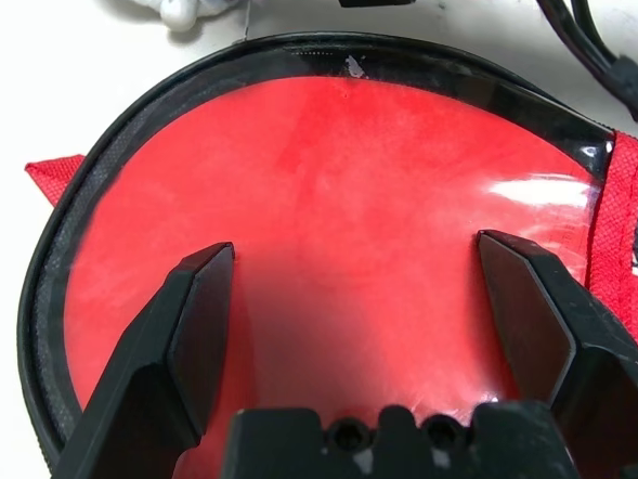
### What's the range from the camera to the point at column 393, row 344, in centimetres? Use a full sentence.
Seen from the camera, the point at column 393, row 344 lies at a depth of 10.0 centimetres.

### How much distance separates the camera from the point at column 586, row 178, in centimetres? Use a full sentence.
The point at column 586, row 178 sits 10.6 centimetres from the camera.

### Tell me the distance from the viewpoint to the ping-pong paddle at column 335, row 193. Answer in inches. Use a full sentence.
Along the camera's viewing axis, the ping-pong paddle at column 335, row 193 is 4.5 inches out.

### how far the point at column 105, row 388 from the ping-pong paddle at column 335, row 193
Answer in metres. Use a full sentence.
The direct distance between the point at column 105, row 388 and the ping-pong paddle at column 335, row 193 works out to 0.069 metres.

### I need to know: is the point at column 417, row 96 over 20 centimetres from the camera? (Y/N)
N

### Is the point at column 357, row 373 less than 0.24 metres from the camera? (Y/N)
Y

